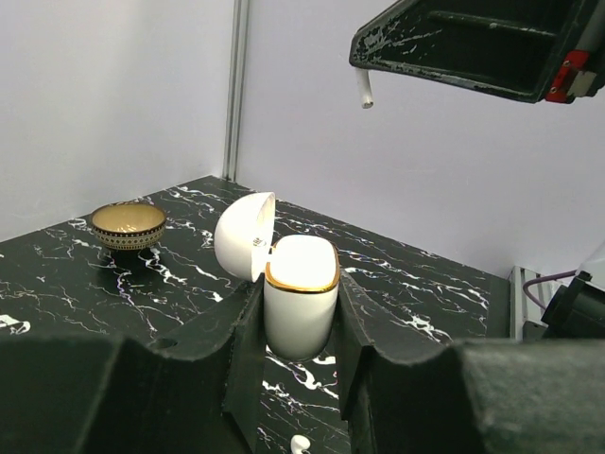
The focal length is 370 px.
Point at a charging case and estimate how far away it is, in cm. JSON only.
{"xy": [301, 269], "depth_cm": 11.1}
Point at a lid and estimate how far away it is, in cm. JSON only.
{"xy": [244, 227], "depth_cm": 11.7}
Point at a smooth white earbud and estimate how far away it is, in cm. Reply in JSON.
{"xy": [297, 440], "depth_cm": 35.4}
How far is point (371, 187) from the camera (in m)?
0.854
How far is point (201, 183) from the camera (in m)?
0.906
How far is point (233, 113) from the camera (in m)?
0.940
